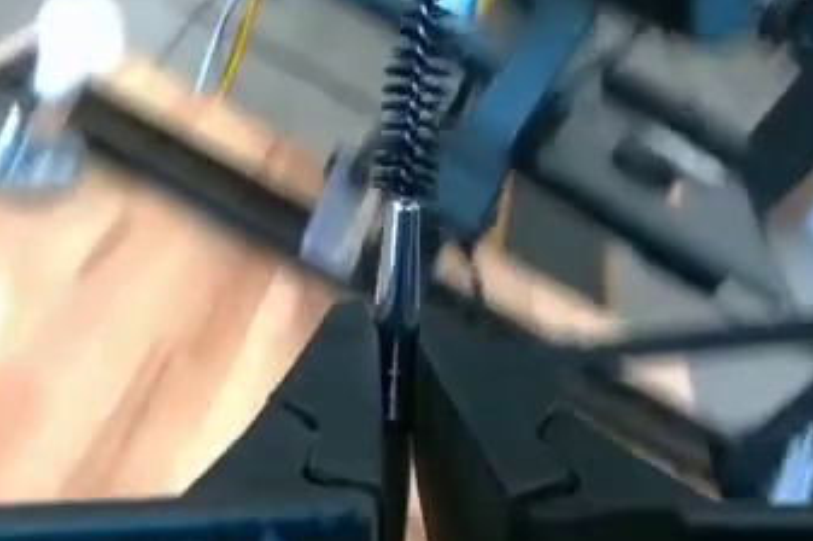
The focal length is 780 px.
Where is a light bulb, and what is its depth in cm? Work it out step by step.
Pixel: (78, 25)
Endpoints: (37, 42), (124, 42)
Size in pixels = 124 − 37 = 87 px
True size ≈ 5.8 cm
Distance = focal length × true size / size in pixels = 780 × 5.8 / 87 = 52.0 cm
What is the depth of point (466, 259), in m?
0.757
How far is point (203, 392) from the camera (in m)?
0.525
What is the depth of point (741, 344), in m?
0.625
